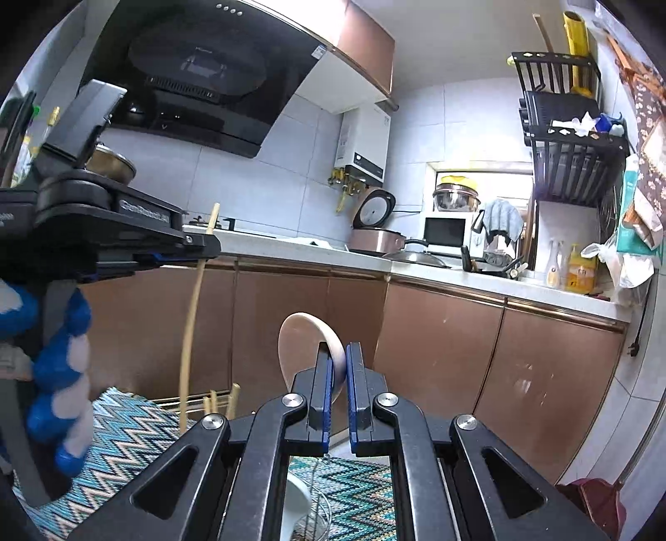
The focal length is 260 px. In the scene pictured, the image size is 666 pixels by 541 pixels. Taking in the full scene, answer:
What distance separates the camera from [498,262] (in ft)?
3.558

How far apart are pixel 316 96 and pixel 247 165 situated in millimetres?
564

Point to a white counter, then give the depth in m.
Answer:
(457, 279), 0.779 m

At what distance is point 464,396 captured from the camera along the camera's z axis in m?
0.730

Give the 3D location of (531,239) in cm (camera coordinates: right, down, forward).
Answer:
(96.3, -22.2, 100.5)

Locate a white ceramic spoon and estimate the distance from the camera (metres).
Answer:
(302, 346), 0.142 metres

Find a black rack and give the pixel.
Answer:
(570,165)

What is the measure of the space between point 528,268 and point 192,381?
141.7cm

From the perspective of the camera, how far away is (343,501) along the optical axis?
0.254 meters

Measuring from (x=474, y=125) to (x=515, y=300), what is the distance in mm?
1220

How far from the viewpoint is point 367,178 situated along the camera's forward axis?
1444mm

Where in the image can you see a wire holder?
(318, 498)

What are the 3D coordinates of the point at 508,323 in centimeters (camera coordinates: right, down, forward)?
(51.8, 12.3, 65.8)

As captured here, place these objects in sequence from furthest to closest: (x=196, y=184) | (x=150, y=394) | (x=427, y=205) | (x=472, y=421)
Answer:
(x=427, y=205) > (x=196, y=184) > (x=150, y=394) > (x=472, y=421)

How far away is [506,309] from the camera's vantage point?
664 mm

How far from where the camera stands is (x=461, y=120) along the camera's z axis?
4.139 feet

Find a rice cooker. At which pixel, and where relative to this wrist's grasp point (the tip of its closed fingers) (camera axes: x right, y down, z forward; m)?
[375, 236], offset (0.194, -0.289, 1.228)

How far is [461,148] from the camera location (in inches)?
50.79

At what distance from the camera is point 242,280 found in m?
0.546

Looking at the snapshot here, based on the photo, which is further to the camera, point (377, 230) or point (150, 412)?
point (377, 230)

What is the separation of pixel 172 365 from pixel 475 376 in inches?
33.67

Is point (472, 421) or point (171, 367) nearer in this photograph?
point (472, 421)
